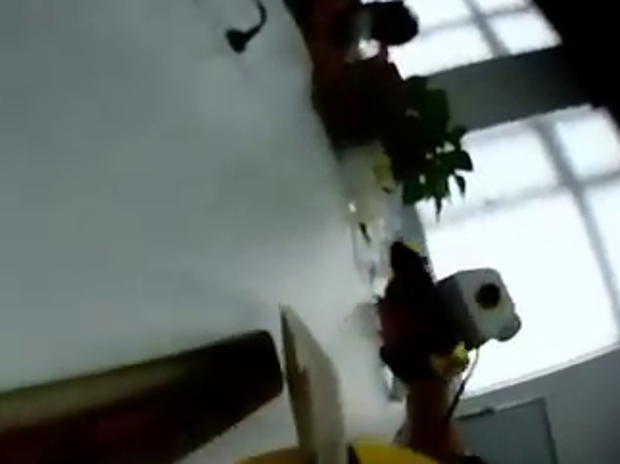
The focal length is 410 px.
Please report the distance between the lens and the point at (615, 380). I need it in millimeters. 1890 mm
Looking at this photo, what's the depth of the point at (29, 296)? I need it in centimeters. 13.6 cm
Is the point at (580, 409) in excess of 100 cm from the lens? yep
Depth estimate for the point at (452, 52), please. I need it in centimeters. 286.8 cm
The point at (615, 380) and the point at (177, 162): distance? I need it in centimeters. 277.1 cm
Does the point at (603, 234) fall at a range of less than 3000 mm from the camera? yep
